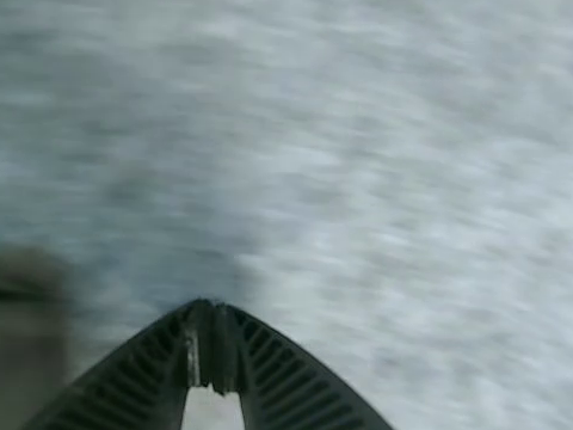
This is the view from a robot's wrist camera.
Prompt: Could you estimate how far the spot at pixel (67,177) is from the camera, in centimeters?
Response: 12.0

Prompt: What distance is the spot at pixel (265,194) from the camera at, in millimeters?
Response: 122

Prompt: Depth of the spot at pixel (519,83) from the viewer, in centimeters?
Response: 11.9

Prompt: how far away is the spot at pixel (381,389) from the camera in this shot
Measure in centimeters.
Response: 13.1

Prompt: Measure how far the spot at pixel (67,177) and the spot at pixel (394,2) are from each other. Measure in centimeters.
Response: 8.1

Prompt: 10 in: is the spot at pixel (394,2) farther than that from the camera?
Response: no

